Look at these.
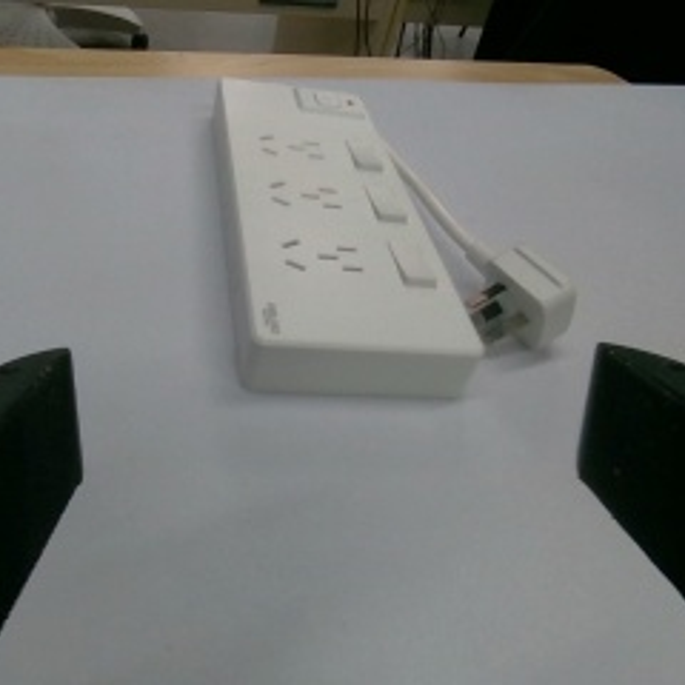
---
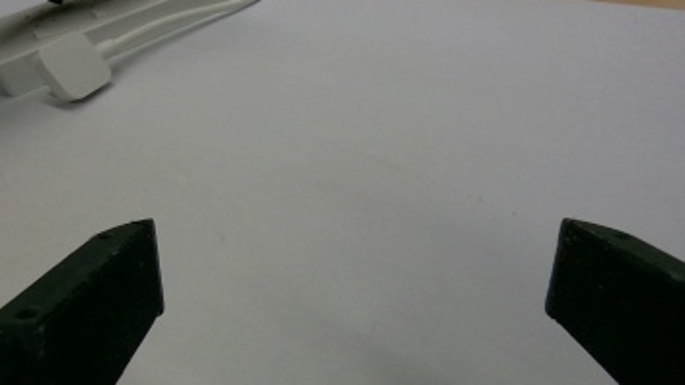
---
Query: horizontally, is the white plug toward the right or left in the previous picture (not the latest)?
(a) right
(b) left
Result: (a)
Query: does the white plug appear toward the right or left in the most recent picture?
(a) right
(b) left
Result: (b)
